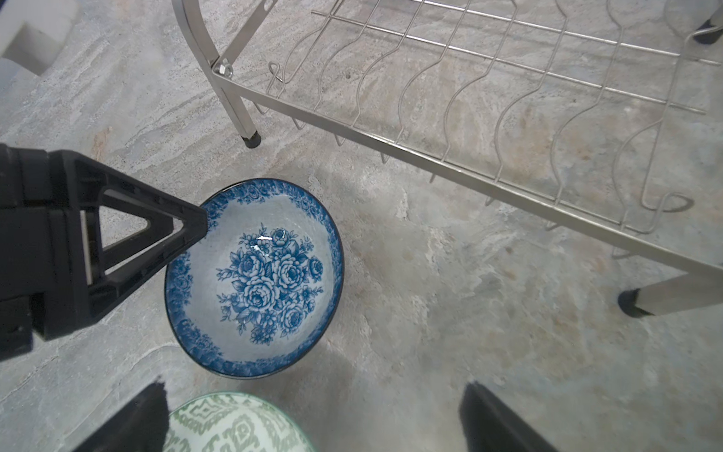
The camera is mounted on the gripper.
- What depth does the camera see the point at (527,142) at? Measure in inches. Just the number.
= 10.7
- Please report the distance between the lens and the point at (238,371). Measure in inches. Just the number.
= 7.3
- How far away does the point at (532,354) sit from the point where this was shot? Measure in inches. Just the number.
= 8.7
